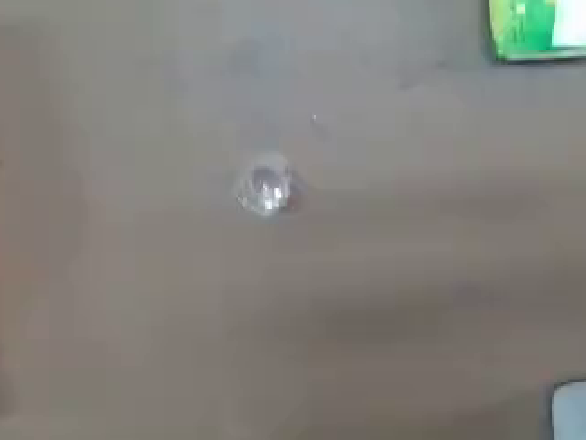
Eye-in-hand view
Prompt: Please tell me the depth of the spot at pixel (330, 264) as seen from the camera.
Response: 23.4 inches

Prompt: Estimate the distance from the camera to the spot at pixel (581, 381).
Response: 23.1 inches

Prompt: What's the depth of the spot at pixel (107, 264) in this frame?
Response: 24.3 inches

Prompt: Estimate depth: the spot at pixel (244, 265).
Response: 23.7 inches

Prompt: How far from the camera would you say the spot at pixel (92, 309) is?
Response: 24.6 inches

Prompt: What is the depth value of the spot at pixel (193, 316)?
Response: 24.3 inches

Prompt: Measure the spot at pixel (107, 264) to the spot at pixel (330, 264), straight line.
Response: 7.5 inches

